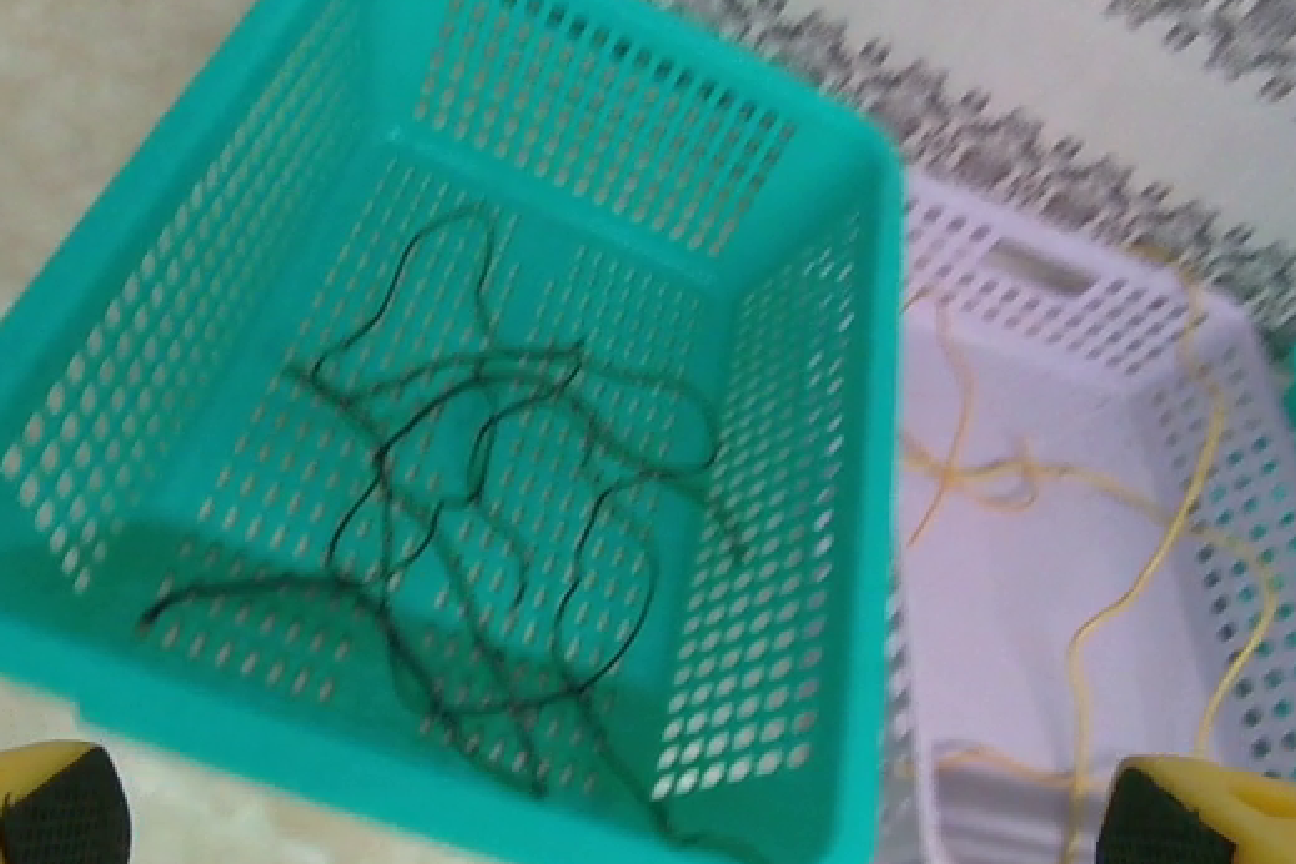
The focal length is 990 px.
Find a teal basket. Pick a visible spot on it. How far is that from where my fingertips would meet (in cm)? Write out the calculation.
Where the fingertips would meet: at (611, 798), depth ≈ 9.4 cm
Teal basket: at (628, 188), depth ≈ 47.8 cm
Forward = object depth - fingertip depth = 47.8 - 9.4 = 38.4 cm
Right of the fingertips ≈ 1.2 cm
Down from the fingertips ≈ -15.6 cm
Straight-line distance = √(forward² + right² + down²) = √(38.4² + 1.2² + (-15.6)²) = 41.5 cm
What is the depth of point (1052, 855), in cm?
41.0
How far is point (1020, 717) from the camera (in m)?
0.439
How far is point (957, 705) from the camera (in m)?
0.430
